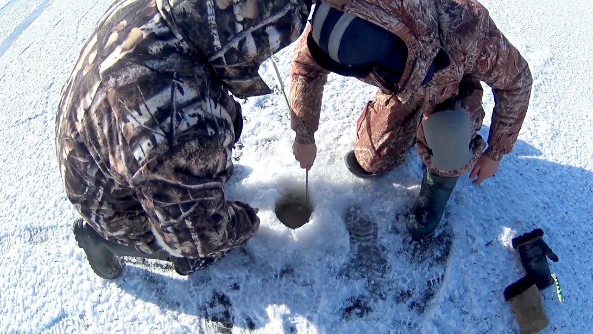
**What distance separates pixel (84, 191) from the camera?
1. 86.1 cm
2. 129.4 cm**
2.

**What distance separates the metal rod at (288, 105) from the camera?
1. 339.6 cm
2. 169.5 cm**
2.

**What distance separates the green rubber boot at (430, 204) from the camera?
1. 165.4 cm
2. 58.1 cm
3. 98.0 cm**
1.

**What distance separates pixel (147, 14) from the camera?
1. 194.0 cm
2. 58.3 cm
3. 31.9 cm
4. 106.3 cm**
4.

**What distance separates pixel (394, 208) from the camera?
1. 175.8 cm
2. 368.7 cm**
1.

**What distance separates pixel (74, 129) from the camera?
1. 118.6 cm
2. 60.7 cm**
1.

